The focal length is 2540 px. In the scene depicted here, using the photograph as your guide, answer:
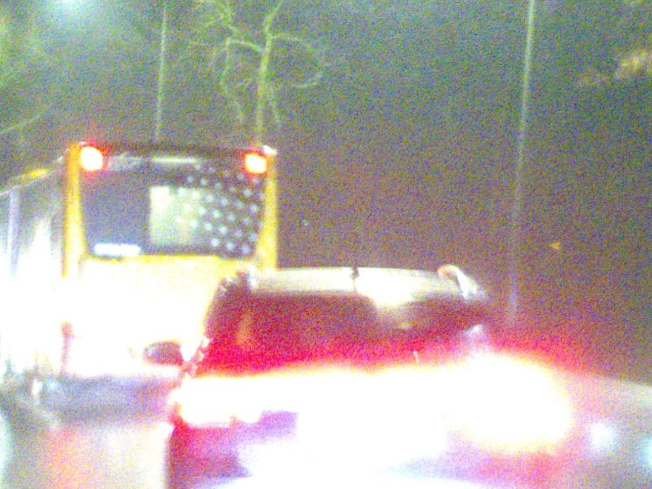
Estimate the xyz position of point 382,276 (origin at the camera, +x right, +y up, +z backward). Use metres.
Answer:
(0.24, -0.13, -10.65)

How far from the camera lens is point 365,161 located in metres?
10.8

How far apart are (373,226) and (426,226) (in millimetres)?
251

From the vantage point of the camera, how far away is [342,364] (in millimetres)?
10500

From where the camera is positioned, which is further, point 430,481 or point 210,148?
point 210,148

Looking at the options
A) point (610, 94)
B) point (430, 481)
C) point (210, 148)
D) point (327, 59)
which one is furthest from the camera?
point (327, 59)

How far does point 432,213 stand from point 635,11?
35.1 feet

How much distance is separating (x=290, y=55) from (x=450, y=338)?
34.0 m

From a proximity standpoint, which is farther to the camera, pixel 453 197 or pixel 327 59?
pixel 327 59

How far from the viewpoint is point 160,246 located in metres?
28.7

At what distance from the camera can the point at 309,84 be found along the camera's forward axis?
43.9m

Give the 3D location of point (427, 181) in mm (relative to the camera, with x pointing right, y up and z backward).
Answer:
(414, 258, -10408)

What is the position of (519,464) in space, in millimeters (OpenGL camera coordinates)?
(805, -909, -10520)

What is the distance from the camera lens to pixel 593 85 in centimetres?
2128

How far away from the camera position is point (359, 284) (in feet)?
34.5

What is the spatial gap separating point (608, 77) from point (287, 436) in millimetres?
11215

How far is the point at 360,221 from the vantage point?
1041 cm

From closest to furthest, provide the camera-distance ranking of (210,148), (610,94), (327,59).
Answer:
1. (610,94)
2. (210,148)
3. (327,59)

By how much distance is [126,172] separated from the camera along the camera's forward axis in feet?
94.1

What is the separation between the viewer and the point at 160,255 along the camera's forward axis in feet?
94.2

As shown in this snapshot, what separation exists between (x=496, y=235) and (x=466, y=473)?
0.99 metres

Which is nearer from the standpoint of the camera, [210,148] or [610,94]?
[610,94]

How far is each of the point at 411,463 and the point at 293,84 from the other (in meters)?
33.7
